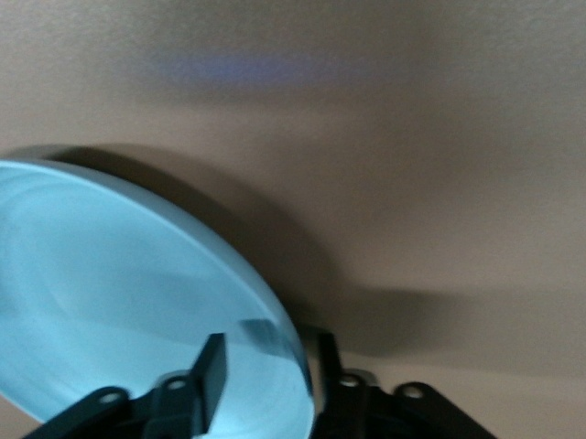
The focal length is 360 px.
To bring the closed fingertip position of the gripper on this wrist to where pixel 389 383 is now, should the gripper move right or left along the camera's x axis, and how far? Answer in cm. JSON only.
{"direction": "right", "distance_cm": 5.6}

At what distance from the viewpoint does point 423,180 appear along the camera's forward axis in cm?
11.7

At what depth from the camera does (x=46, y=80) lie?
0.132m

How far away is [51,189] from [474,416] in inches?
8.48

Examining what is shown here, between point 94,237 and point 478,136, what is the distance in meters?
0.155

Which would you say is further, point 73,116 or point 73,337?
point 73,337

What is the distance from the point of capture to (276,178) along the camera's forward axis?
130mm

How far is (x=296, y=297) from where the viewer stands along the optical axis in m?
0.157

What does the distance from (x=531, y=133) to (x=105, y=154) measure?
15.1 cm

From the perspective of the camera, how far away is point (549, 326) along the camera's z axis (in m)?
0.133

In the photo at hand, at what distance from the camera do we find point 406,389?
10.9cm

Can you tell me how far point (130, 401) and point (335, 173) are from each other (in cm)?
10.1

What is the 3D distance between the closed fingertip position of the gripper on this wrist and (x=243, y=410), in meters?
0.048

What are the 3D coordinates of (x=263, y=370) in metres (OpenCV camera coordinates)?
(-0.015, 0.071, 0.167)

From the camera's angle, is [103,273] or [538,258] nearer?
[538,258]

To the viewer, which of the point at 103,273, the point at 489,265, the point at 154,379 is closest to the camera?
the point at 489,265

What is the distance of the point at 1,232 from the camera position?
0.167 m

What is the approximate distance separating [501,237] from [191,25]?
12.3 centimetres

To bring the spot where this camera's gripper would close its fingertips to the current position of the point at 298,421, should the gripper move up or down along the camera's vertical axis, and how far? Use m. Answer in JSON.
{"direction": "down", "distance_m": 0.034}

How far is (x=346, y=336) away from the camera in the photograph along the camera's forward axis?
0.161 m

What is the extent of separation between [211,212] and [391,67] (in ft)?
0.280

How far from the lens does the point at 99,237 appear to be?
0.505 ft

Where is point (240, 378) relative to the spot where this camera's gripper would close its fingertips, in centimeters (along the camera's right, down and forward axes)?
(-1.6, 1.8, 1.1)

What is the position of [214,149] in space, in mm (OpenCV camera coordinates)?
(-29, -26, 130)

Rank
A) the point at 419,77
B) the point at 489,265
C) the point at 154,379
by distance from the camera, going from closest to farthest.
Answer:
1. the point at 419,77
2. the point at 489,265
3. the point at 154,379

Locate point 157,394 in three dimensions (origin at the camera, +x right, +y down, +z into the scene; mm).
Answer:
(-44, 55, 111)

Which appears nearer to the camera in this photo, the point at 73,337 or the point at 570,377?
the point at 570,377
